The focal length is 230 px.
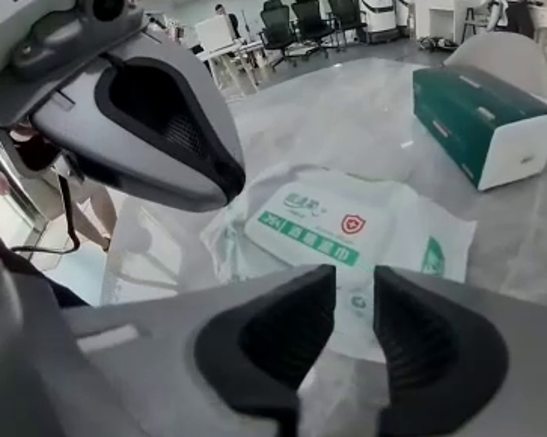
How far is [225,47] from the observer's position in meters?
1.675

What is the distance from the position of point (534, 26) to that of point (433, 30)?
1958 mm

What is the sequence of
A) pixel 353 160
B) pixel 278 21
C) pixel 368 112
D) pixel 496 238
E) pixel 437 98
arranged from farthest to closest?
pixel 278 21
pixel 368 112
pixel 353 160
pixel 437 98
pixel 496 238

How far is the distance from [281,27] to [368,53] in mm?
1641

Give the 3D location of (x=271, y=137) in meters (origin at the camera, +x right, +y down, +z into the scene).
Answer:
(-0.007, -0.133, 0.373)

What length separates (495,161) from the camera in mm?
125

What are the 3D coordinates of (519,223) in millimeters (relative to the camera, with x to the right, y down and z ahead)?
(214, 22, 131)

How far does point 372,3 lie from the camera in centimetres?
256.0

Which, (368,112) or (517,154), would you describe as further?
(368,112)

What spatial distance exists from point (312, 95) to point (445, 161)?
32.9 cm

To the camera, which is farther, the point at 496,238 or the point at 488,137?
the point at 496,238

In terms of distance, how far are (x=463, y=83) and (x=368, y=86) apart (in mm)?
260

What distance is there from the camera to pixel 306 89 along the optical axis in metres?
0.466

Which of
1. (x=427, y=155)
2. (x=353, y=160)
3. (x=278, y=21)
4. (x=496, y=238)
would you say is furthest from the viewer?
(x=278, y=21)

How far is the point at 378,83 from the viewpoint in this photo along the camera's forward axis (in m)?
0.378

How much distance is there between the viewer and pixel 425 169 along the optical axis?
0.212 meters

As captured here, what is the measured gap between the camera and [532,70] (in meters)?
0.210

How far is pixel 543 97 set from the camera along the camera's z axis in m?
0.206

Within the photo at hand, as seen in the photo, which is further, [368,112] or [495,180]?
[368,112]

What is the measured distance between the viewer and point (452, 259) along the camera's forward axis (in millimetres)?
136

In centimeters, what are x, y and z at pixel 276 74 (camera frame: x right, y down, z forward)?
(-8.1, -229.7, 329.1)

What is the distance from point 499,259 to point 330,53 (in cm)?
444.7

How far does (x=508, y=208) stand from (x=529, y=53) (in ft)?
1.671
